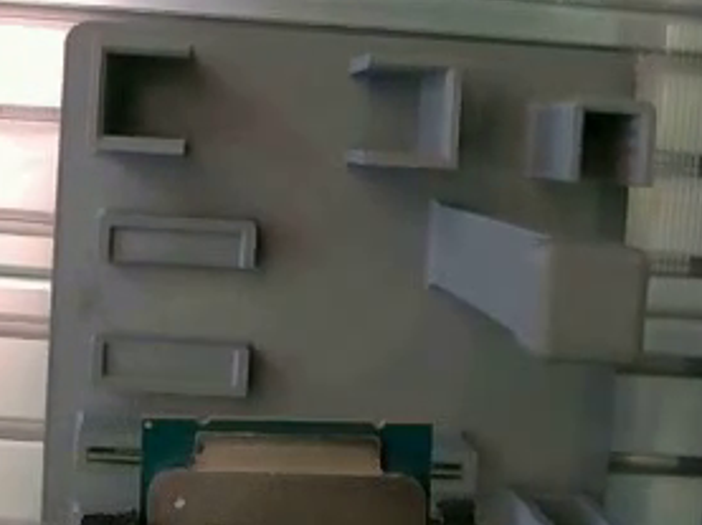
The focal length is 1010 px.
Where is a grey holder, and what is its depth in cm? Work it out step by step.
Position in the image: (571, 298)
Edges: (522, 342), (546, 233)
Apparent size = √((546 - 522)² + (342 - 233)²) = 112 px
Actual size ≈ 2.8 cm
Depth = focal length × actual size / apparent size = 1010 × 2.8 / 112 = 25.2 cm
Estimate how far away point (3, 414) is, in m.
0.388
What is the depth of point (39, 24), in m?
0.386
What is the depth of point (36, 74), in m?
0.386
